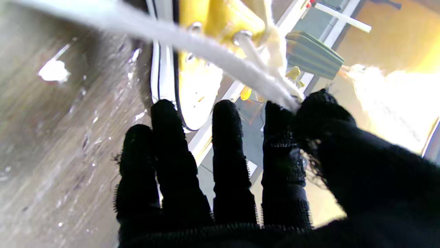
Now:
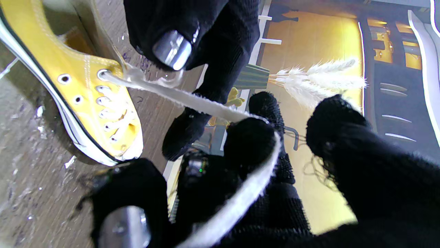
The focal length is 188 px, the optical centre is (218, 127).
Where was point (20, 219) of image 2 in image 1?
[85, 165]
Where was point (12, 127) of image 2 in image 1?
[106, 70]
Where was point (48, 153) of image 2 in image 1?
[127, 103]
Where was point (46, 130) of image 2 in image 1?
[134, 78]
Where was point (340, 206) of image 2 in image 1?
hidden
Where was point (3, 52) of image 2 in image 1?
out of view
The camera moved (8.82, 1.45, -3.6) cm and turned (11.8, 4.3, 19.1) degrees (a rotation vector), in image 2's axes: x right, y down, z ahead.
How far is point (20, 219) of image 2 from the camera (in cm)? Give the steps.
Same point in image 1: (85, 165)
Lens distortion: too large to triangulate
Depth ≈ 18.0 cm
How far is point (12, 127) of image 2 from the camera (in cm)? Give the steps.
Same point in image 1: (106, 70)
Lens distortion: too large to triangulate
Depth ≈ 15.8 cm
